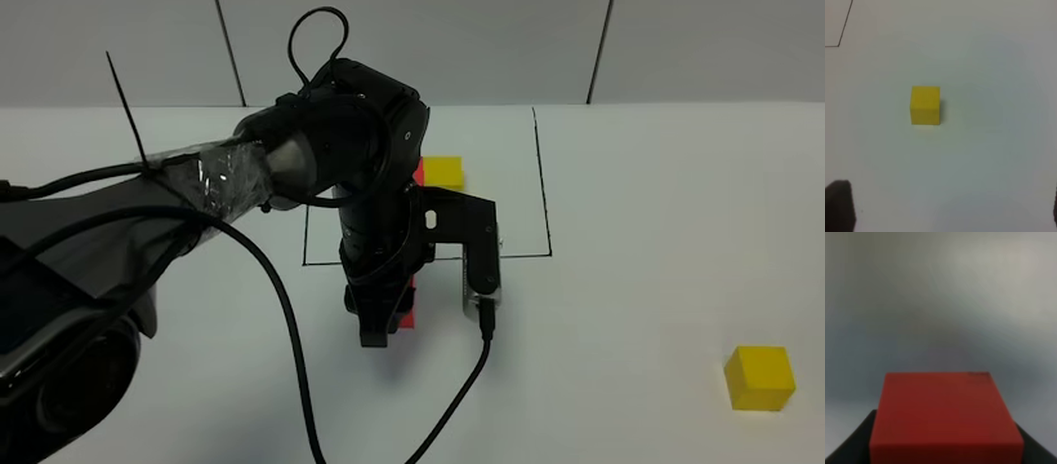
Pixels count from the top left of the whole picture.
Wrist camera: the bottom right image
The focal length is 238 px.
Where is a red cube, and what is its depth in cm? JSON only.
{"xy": [945, 418], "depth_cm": 8.2}
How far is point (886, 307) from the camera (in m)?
0.136
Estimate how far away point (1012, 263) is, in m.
0.129
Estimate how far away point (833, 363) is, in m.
0.153
